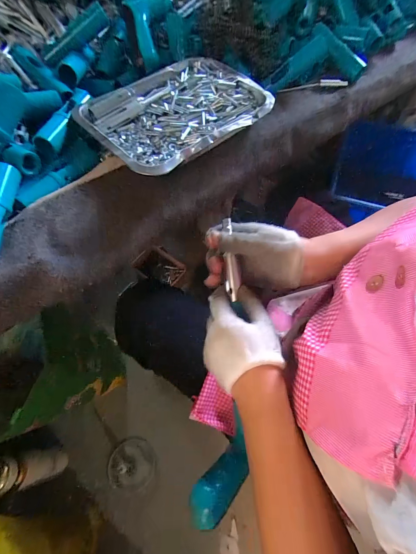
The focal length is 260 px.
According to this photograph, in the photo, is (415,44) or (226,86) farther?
(415,44)

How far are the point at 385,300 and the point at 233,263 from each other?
6.13 inches

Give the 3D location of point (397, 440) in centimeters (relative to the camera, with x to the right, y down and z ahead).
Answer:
(10.7, 9.3, 13.9)

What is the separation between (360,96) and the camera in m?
0.503

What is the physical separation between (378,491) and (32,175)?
46.1 cm

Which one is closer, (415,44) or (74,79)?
(74,79)

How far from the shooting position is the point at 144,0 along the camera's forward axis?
47.3 cm

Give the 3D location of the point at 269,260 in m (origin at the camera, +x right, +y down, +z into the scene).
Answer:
(0.068, -0.016, 0.287)

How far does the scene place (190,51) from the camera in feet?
1.657

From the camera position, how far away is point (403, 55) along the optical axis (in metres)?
0.550

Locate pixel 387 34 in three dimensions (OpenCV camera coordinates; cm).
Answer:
(34.6, -46.2, 52.2)

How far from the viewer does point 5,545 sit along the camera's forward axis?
0.418 metres

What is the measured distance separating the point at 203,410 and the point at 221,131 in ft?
1.263

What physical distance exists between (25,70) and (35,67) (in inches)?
0.60

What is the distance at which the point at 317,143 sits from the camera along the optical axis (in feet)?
1.628

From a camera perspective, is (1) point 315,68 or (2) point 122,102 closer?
(2) point 122,102

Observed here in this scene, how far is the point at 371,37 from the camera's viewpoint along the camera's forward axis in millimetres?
500

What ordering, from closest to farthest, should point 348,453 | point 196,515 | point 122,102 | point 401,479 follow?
1. point 401,479
2. point 348,453
3. point 196,515
4. point 122,102

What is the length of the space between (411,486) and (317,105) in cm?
53.2

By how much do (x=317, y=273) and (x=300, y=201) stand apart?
10.88 inches

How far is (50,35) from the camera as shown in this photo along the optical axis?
478 mm

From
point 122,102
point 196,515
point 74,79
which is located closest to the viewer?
point 196,515

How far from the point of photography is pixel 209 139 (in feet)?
1.183
